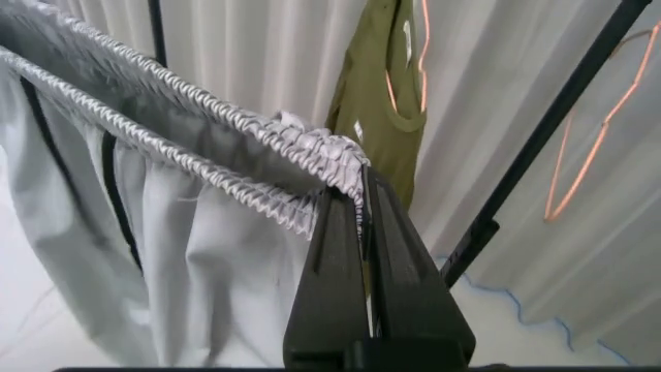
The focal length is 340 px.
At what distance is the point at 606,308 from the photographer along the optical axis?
1098 mm

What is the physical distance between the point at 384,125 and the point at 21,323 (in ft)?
3.802

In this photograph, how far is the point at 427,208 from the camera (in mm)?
1239

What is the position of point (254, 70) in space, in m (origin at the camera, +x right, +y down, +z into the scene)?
(-0.292, -0.451, 1.336)

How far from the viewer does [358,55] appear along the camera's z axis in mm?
574

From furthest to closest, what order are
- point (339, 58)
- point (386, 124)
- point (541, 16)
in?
point (339, 58)
point (541, 16)
point (386, 124)

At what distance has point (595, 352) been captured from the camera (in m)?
1.201

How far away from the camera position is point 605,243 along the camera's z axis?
990 mm

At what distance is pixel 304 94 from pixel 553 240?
1009 millimetres

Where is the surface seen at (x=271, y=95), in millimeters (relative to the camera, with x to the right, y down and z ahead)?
(-230, -358, 1360)

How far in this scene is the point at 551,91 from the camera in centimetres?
88.0

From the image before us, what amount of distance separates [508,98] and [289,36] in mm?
735

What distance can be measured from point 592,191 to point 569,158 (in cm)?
12.9

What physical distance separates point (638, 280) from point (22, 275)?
1909mm

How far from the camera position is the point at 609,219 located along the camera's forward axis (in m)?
0.963

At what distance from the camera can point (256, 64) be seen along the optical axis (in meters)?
1.319

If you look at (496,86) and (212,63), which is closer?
(496,86)

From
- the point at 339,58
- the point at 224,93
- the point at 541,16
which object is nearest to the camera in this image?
the point at 541,16

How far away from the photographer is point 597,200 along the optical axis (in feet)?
3.173

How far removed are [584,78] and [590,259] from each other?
923 mm

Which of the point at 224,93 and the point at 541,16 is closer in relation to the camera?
the point at 541,16

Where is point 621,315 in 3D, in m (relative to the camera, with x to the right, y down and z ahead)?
(0.966, 0.435, 1.084)

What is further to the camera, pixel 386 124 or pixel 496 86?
pixel 496 86
